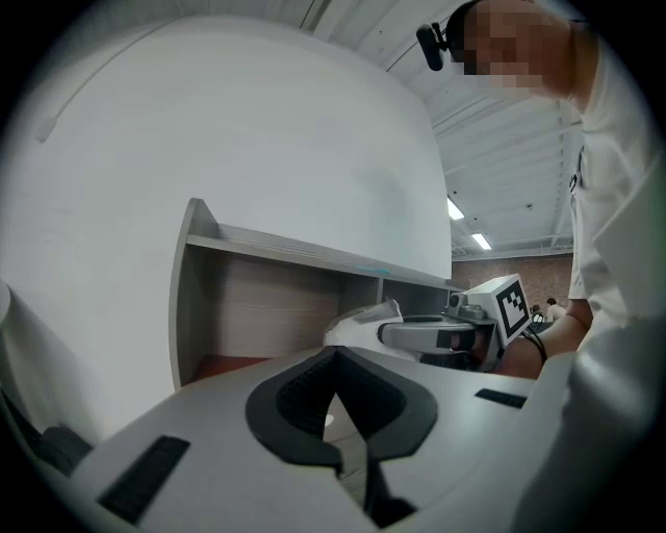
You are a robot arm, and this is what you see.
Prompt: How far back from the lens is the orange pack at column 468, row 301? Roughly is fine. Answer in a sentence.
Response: I can't spot any orange pack.

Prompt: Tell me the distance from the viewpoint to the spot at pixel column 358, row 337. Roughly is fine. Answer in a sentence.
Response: The spot at pixel column 358, row 337 sits 7 inches from the camera.

